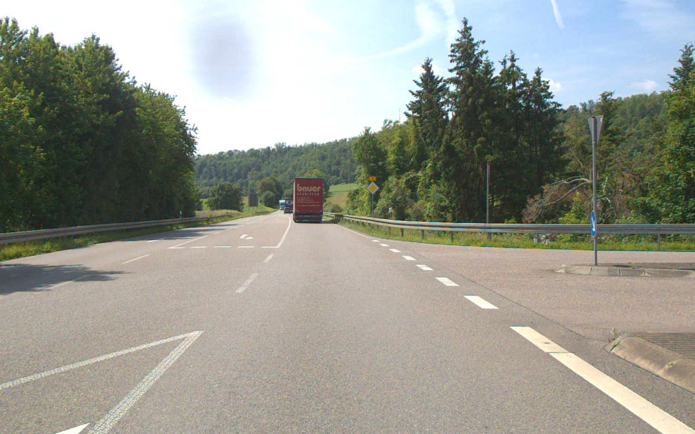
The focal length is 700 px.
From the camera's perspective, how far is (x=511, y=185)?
41.9 metres

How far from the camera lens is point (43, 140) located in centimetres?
3247

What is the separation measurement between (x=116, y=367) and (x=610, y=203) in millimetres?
28825

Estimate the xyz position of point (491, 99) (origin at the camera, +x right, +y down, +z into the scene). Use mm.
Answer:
(8758, -6807, 42339)

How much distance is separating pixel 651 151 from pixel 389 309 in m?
29.8

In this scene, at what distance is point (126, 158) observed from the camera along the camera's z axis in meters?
42.4

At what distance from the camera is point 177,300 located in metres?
10.7

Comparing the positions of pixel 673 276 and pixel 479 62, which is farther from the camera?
pixel 479 62

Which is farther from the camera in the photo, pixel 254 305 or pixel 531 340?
pixel 254 305

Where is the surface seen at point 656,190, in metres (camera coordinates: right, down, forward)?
(13.24, -1.07, 29.97)

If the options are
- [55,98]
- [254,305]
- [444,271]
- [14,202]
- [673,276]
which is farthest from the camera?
[55,98]

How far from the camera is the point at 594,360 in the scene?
6.83 m

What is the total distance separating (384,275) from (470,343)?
281 inches

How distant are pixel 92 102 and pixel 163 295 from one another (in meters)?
25.2

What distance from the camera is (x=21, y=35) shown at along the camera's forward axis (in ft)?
118

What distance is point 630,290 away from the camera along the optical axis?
12.3 metres

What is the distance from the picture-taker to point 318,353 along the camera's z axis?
7070 mm

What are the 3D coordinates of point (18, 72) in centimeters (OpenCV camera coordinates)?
(-1606, -674, 3408)

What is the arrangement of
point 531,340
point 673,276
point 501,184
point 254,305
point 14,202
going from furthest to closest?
point 501,184 > point 14,202 > point 673,276 > point 254,305 > point 531,340

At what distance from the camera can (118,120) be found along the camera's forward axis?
125ft

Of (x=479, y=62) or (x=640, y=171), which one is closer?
(x=640, y=171)

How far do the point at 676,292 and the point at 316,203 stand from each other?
51.2 m

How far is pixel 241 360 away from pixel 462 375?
2058mm
